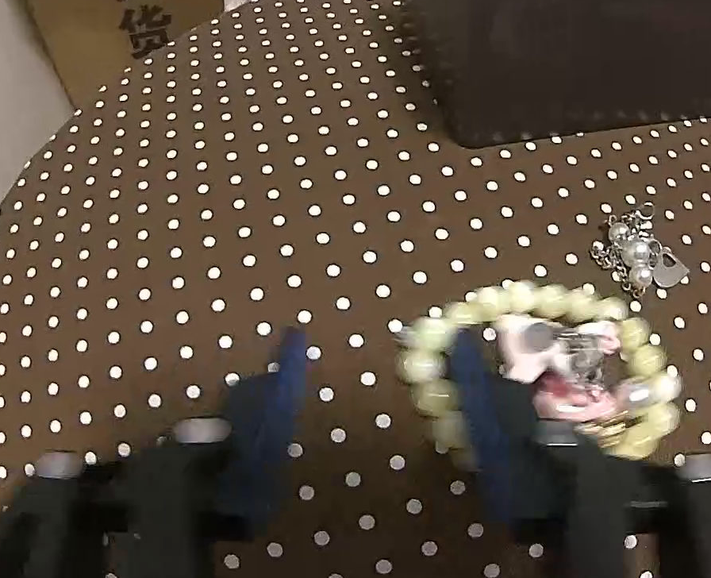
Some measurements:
- Estimate the distance between the camera and the brown dotted tablecloth at x=222, y=201. In m, please. Return JSON.
- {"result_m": 0.162}
- Check: the spot at pixel x=679, y=21 nearer than 0.2 m to camera? Return JSON.
- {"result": true}
- The spot at pixel x=659, y=58 is how far from the camera (m)? Return JSON.
- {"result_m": 0.140}
- So how far away from us is the open dark grey box at x=581, y=59 in this picture (m)? Return JSON.
- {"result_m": 0.138}
- How much distance separates the camera from the spot at pixel x=286, y=253 (m)? Return JSON.
- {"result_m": 0.151}
- Tell me the distance from the camera to the spot at pixel x=36, y=338. In m, please. Return JSON.
- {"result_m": 0.138}
- Which lies at a shorter distance from the camera: the spot at pixel x=1, y=290 or the spot at pixel x=458, y=551? Return JSON.
- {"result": "spot at pixel x=458, y=551"}
- Distance of the spot at pixel x=382, y=522 from the lens (m)? Return JSON.
- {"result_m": 0.111}
